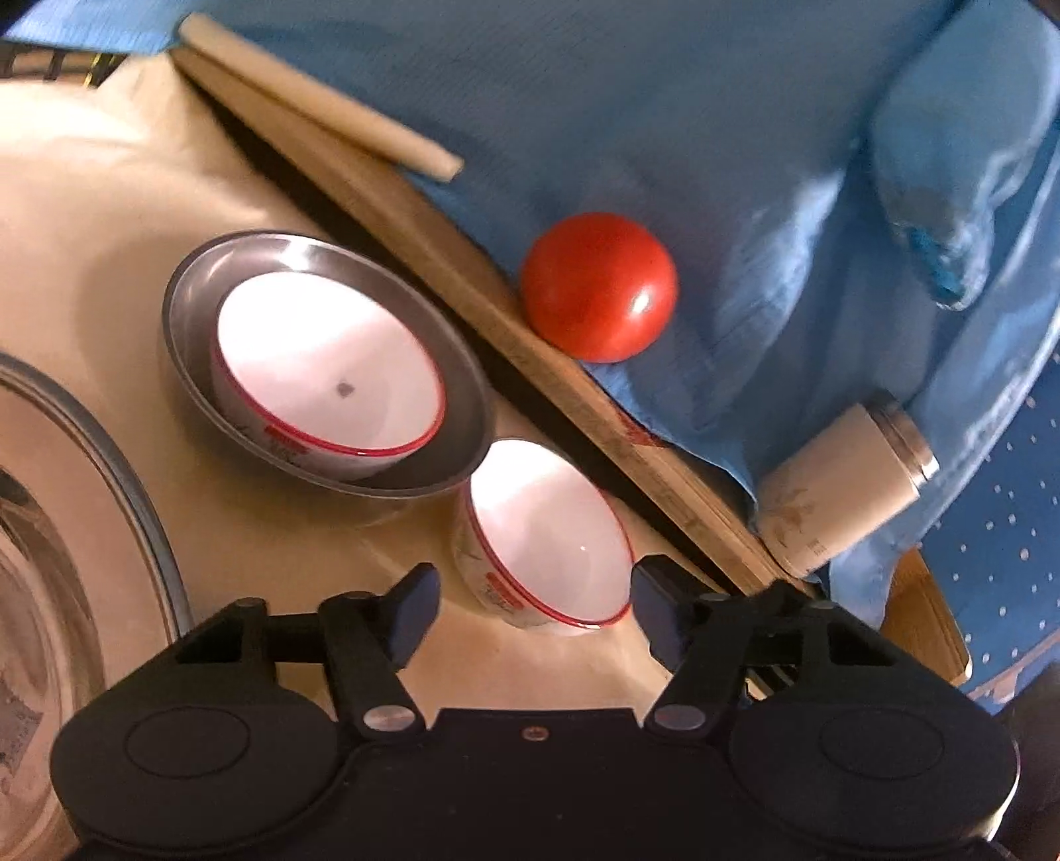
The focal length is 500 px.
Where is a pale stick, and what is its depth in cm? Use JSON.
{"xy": [317, 112], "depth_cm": 20.2}
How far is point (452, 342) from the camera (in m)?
0.196
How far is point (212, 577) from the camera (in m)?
0.118
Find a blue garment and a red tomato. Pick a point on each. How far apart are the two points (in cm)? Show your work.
Blue garment: at (663, 99), depth ~ 19.3 cm
Red tomato: at (595, 283), depth ~ 19.2 cm
Gap in the image plane ~ 11.4 cm
Depth gap = 19.3 - 19.2 = 0.1 cm
Total distance = sqrt(gap in the image plane**2 + depth gap**2) = sqrt(11.4**2 + 0.1**2) = 11.4 cm
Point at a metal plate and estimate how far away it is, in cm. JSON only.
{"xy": [193, 318], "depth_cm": 12.1}
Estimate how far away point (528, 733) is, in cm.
5.6
